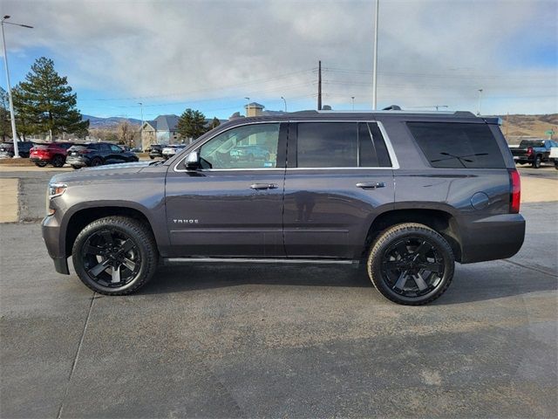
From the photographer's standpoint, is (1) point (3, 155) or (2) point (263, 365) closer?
(2) point (263, 365)

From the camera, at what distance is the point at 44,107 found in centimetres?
4316

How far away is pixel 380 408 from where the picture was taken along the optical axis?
2.65 metres

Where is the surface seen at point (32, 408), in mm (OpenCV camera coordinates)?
(-1558, 1255, 2621)

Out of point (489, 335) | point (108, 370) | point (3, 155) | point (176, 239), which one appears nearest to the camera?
point (108, 370)

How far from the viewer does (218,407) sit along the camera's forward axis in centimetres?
264

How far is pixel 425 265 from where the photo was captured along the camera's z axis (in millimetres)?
4250

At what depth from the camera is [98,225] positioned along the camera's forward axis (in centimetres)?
432

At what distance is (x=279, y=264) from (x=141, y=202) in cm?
157

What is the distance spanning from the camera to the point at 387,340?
3.54 metres

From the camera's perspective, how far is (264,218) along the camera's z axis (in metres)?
4.22

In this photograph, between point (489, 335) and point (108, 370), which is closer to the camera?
point (108, 370)

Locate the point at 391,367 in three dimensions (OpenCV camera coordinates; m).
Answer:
(0.85, 1.19, 3.12)

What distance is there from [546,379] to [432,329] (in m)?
0.95

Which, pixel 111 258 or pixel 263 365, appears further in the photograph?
pixel 111 258

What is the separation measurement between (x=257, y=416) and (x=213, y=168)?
2.50 metres

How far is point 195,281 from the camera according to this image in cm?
499

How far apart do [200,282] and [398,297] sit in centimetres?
228

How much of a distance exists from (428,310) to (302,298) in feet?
4.26

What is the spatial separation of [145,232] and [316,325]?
203cm

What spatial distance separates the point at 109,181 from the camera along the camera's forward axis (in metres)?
4.29

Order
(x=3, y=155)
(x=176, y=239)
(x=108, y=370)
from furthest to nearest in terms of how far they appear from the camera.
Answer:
1. (x=3, y=155)
2. (x=176, y=239)
3. (x=108, y=370)

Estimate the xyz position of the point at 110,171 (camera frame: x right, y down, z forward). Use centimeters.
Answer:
(-181, -41, 444)
